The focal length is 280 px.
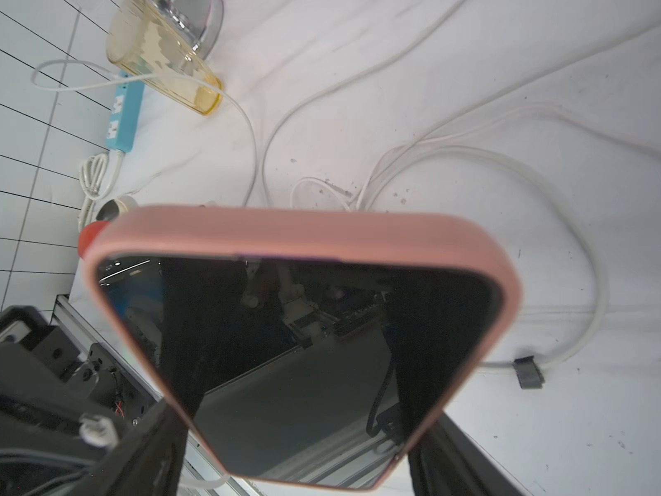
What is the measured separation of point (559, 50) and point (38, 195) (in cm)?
83.0

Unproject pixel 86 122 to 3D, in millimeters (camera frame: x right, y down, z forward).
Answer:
(-536, -256, 543)

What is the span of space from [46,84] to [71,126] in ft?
0.247

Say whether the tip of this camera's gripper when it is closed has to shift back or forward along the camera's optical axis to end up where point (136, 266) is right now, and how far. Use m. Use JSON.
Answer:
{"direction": "back", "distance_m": 0.045}

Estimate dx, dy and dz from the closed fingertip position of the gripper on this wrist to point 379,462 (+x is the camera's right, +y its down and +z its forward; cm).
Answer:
(2.8, 1.9, 0.6)

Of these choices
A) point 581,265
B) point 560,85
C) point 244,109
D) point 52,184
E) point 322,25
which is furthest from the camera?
point 52,184

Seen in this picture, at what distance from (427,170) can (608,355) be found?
0.614 ft

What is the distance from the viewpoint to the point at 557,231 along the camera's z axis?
0.245m

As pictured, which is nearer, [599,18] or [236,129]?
[599,18]

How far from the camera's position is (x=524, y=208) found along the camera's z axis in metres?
0.255

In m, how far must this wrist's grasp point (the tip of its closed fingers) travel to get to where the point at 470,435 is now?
0.219

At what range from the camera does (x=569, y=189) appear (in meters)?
0.246

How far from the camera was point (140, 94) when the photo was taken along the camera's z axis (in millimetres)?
525

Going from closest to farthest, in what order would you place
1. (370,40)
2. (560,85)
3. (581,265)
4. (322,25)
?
(581,265) → (560,85) → (370,40) → (322,25)

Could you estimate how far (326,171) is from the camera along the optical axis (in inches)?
13.16

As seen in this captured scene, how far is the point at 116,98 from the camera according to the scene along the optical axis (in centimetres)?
51.5

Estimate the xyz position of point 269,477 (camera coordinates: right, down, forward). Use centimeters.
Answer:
(-2.5, 8.5, 10.7)

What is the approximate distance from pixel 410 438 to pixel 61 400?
144 millimetres

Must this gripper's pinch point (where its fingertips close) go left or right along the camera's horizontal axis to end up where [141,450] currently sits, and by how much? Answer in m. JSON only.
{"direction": "left", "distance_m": 0.035}

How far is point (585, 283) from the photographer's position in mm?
234

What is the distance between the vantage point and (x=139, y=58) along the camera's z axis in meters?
0.314

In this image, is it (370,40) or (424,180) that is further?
(370,40)

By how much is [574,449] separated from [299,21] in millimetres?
508

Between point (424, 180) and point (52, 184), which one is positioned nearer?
point (424, 180)

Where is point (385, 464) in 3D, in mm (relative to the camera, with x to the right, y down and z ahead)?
(18, 70, 100)

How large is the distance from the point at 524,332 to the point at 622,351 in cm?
5.4

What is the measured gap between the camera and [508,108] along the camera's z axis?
27.0 cm
